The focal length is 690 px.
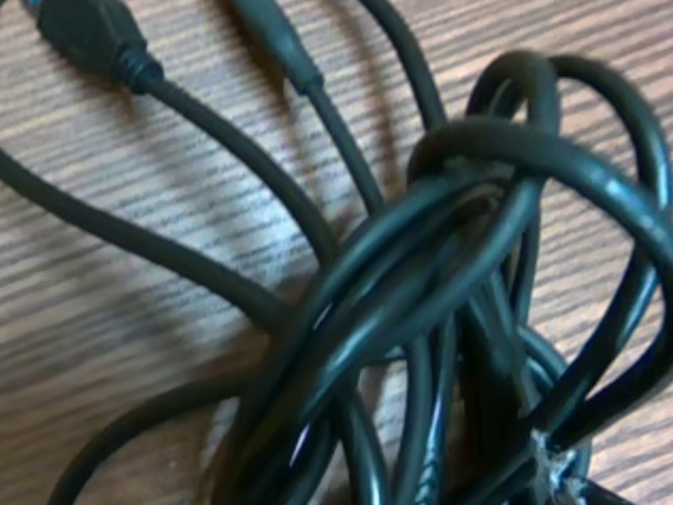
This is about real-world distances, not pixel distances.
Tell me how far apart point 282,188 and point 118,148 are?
40 millimetres

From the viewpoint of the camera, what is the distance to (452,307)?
3.83 inches

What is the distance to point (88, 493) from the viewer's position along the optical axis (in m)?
0.14

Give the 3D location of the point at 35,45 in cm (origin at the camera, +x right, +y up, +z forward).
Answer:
(-7.0, 4.9, 15.3)

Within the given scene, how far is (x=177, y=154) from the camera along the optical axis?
155mm

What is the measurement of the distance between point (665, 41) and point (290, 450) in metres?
0.14

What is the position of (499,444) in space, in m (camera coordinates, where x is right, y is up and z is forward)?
(0.029, -0.035, 0.134)

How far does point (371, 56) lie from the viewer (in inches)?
6.68

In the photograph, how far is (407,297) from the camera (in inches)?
3.83

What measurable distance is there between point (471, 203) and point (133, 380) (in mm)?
83

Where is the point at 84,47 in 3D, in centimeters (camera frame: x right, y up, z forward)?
(-5.6, 4.6, 14.7)

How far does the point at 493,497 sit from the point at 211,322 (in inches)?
2.56

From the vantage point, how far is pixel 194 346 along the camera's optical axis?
5.83 inches

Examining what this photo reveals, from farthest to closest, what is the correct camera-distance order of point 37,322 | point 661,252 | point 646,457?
point 646,457, point 37,322, point 661,252

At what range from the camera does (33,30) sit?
154mm

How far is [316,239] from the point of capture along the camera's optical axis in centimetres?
14.5

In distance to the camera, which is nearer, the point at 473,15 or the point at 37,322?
the point at 37,322

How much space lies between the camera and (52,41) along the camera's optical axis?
152 millimetres

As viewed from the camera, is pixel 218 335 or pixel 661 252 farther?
pixel 218 335

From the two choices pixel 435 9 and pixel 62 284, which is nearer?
pixel 62 284

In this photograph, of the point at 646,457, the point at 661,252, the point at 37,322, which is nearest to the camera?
the point at 661,252

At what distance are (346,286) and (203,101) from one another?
3.11 inches

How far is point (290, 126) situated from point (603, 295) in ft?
0.27
